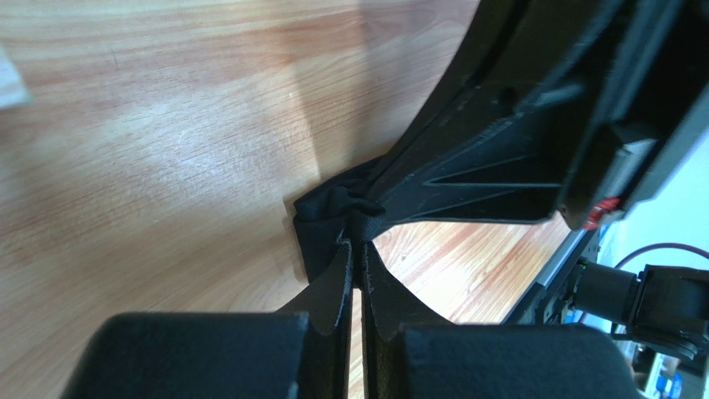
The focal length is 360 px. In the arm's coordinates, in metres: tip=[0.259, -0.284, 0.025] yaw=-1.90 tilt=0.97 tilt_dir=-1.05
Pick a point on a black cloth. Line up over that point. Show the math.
Black cloth: pixel (335, 212)
Where the gripper would land: (328, 238)
Offset right in the picture ≈ -0.005 m
Offset up in the picture ≈ 0.015 m
Picture right, in the arm's axes = (cos(yaw), sin(yaw)) = (cos(-1.90), sin(-1.90)) = (-0.323, -0.946)
Picture up, in the arm's axes = (-sin(yaw), cos(yaw)) = (0.946, -0.323)
Move = offset right × picture right + offset up × picture up = -0.005 × (-0.323, -0.946) + 0.015 × (0.946, -0.323) = (0.016, 0.000) m
New position = tip + move = (0.259, -0.284) + (0.016, 0.000) = (0.275, -0.284) m
Length of the move = √(0.016² + 0.000²) = 0.016 m
Lined up before moving (within 0.02 m)? 0.016 < 0.02, so yes
